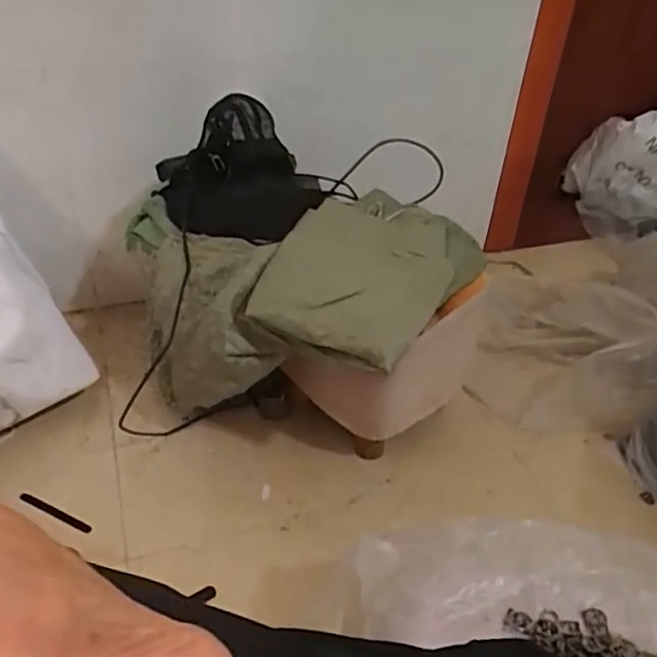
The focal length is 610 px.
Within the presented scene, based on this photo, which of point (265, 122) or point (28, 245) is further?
point (28, 245)

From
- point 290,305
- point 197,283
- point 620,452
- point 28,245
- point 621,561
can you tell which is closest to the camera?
point 621,561

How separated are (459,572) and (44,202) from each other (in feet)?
2.84

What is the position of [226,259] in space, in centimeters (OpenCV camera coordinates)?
(-14.3, -9.6, 86.1)

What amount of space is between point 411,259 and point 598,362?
0.37m

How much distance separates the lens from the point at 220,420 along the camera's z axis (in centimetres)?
99.6

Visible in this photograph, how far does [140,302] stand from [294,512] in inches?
20.67

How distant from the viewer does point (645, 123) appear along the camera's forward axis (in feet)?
5.07

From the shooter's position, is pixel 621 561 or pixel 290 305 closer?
pixel 621 561

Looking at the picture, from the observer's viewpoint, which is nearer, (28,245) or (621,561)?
(621,561)

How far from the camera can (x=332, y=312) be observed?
781mm

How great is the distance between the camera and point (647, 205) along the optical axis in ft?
5.05

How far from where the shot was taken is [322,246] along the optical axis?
865 mm

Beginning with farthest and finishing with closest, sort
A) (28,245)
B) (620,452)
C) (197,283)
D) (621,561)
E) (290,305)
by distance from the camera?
(28,245) → (620,452) → (197,283) → (290,305) → (621,561)

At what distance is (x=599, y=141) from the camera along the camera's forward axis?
160.5cm

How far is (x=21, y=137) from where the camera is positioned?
965 mm

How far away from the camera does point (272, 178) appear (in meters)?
0.92

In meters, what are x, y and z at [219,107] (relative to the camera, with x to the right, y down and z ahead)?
(-0.160, -0.324, 0.910)

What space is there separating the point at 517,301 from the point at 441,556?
2.341 feet

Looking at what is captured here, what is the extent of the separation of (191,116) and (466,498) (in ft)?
2.27

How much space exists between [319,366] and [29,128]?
0.59 metres

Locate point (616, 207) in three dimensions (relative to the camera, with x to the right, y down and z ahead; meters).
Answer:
(0.735, -0.308, 1.569)

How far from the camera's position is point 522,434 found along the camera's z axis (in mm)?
959
